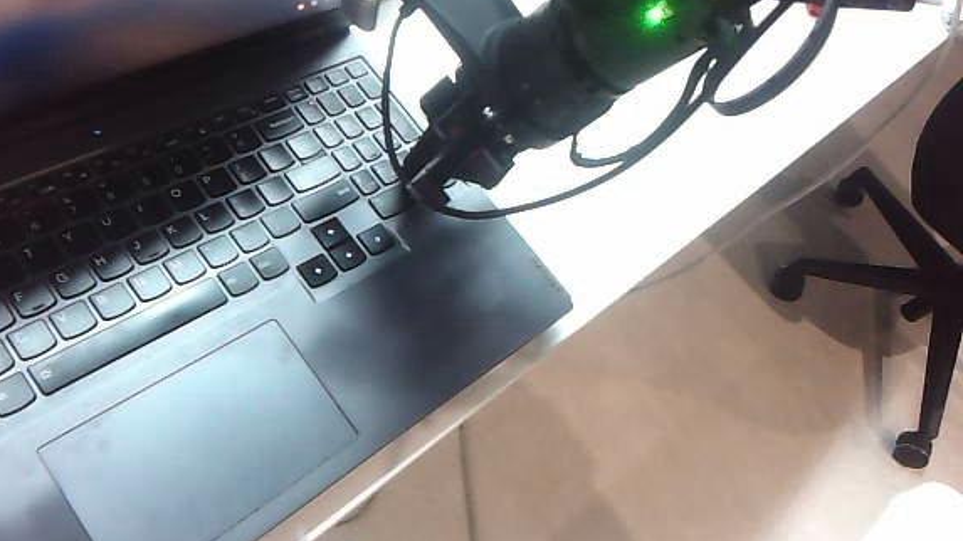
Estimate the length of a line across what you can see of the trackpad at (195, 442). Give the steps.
Real span ~ 7.4 cm
Edge pixels: (157, 385), (244, 517)
Span in the image = sqrt((244 - 157)**2 + (517 - 385)**2) = 158 px
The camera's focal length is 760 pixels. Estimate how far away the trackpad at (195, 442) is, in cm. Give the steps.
Depth = focal length * real span / span in the image = 760 * 7.4 / 158 = 35.6 cm
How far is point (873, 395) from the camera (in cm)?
154.2
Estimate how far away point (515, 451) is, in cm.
125.3
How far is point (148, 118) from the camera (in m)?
0.425
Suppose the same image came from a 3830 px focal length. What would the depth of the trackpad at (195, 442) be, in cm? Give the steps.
Depth = focal length * real span / span in the image = 3830 * 7.4 / 158 = 179.4 cm
